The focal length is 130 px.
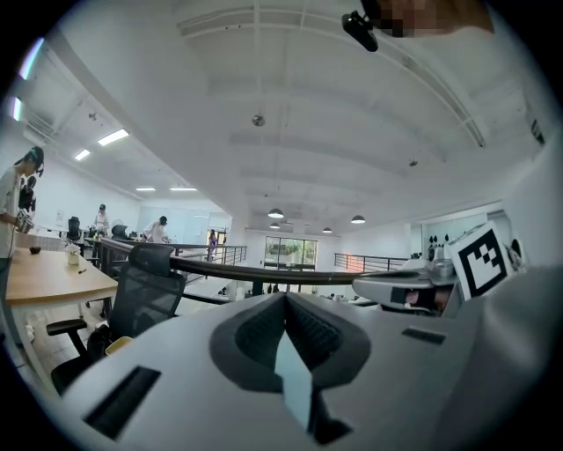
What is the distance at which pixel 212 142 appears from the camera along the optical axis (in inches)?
93.72

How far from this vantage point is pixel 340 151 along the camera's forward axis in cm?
306.7

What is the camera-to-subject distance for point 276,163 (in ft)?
12.453

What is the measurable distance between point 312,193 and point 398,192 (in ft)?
10.819

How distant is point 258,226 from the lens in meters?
7.201

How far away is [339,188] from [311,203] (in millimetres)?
1569

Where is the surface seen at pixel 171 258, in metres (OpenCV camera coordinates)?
(-0.688, 0.207, 0.680)

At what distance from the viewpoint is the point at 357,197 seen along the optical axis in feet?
16.459

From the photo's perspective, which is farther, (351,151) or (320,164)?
(320,164)

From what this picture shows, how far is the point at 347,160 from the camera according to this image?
130.34 inches

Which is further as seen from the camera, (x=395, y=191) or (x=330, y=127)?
(x=395, y=191)

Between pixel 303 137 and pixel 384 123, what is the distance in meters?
1.834

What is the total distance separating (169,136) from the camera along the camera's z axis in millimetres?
1316

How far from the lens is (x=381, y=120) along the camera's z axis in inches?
73.49

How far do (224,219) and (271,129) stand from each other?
3909 mm

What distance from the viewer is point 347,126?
228.1cm

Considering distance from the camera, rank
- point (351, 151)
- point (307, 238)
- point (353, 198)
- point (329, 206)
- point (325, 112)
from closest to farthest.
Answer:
point (325, 112), point (351, 151), point (353, 198), point (329, 206), point (307, 238)

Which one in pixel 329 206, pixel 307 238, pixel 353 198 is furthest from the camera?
pixel 307 238

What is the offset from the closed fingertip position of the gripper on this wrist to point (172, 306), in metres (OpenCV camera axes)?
(-0.550, 0.351, 0.385)

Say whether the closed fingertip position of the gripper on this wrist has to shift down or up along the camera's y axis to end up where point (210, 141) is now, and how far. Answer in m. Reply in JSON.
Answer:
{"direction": "up", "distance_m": 1.808}

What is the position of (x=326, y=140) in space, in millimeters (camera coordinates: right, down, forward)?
(1104, -2056, 2798)

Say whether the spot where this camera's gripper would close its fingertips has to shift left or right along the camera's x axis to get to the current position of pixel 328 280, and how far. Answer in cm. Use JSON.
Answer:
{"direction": "right", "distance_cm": 28.6}

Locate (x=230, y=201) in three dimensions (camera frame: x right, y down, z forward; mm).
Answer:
(-1719, -834, 4360)

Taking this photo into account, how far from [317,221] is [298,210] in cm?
138.2

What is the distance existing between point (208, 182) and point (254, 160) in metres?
1.608

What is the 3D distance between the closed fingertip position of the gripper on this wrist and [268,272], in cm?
67.6

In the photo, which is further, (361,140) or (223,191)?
(223,191)
